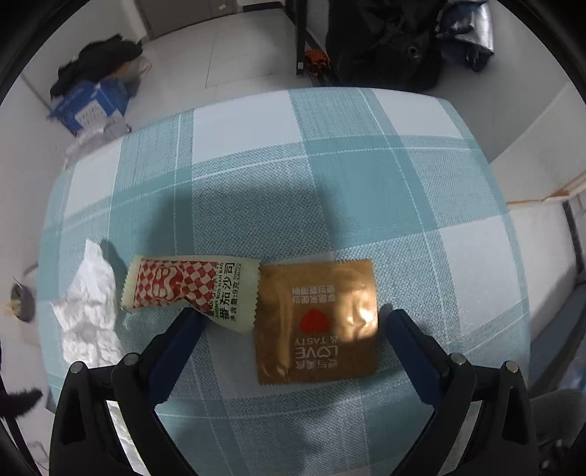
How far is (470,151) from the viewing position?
5.55 inches

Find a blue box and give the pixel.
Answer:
[88, 106]

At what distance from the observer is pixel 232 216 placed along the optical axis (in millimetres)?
128

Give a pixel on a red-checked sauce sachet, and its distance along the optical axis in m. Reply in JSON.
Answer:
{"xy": [190, 289], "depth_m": 0.107}

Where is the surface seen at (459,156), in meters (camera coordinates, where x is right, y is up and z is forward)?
(0.141, 0.079, 0.139)

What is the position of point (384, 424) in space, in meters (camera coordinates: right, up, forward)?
(0.056, -0.106, 0.098)

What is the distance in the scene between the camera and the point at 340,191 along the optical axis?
131 millimetres

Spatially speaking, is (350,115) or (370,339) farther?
(350,115)

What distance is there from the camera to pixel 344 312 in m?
0.11

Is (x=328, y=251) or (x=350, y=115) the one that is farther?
(x=350, y=115)

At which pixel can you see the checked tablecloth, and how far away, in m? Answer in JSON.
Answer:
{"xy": [330, 165], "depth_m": 0.135}

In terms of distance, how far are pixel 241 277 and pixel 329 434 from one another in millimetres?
106

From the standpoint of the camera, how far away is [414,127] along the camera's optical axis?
14.5cm

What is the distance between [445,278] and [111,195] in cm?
24.8

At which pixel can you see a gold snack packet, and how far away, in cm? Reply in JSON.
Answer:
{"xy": [316, 322], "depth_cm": 10.9}

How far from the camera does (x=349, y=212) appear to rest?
128 millimetres

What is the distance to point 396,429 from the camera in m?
0.10

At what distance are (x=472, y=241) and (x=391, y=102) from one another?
0.13 metres

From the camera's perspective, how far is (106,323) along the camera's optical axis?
9.7cm

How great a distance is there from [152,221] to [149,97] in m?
1.11

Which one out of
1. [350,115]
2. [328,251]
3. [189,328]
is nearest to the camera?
[189,328]
